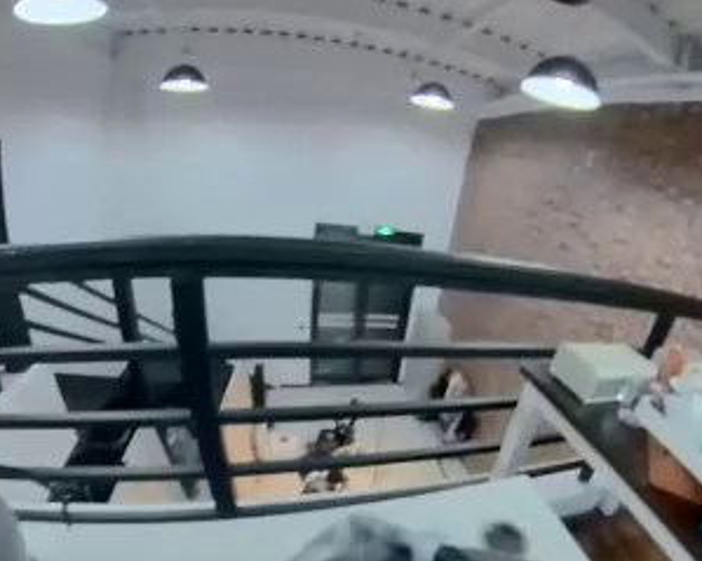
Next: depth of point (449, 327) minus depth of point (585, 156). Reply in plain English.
The additional distance from the camera to point (449, 327), beyond point (585, 156), is 2.74 m.
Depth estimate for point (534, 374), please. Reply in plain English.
Point (534, 374) sits 0.74 m from the camera.
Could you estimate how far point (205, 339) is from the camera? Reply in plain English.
Point (205, 339) lies at roughly 0.73 m from the camera.
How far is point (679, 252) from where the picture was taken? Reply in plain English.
From the viewpoint of this photo, point (679, 252) is 2.11 m away.
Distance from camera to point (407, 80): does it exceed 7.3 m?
no
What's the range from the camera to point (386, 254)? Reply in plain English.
The camera sees point (386, 254) at a depth of 0.71 m.
